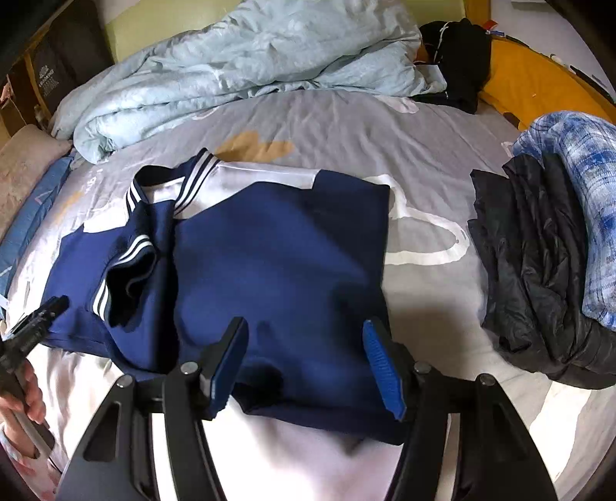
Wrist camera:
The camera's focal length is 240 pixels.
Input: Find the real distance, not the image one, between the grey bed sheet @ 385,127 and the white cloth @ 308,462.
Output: About 41.0 cm.
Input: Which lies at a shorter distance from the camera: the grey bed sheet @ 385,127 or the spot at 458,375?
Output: The spot at 458,375 is in front.
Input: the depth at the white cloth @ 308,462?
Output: The depth is 10.0 cm.
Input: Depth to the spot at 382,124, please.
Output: Roughly 32.2 cm from the viewpoint.
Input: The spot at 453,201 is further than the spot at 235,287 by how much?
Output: The spot at 453,201 is farther by 4.0 cm.
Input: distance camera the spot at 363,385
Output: Roughly 11.9 cm from the viewpoint.
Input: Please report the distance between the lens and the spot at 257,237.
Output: 19.3 cm.
